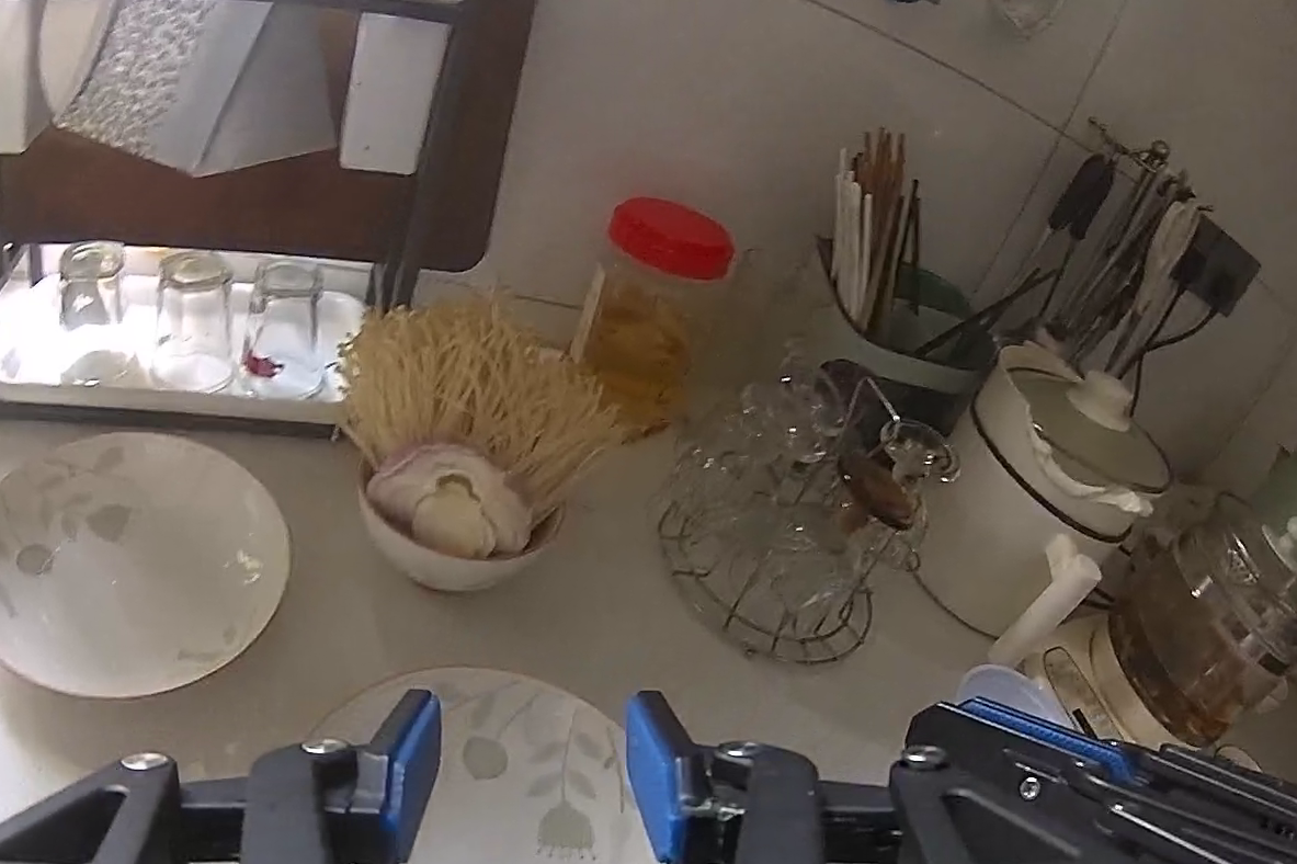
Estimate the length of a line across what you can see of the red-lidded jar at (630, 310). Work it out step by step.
True span ≈ 8.9 cm
Edge pixels: (589, 296), (703, 335)
Span in pixels = √((703 - 589)² + (335 - 296)²) = 120 px
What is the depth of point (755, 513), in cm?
47.3
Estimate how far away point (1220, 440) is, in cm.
87.9
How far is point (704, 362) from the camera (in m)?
0.620
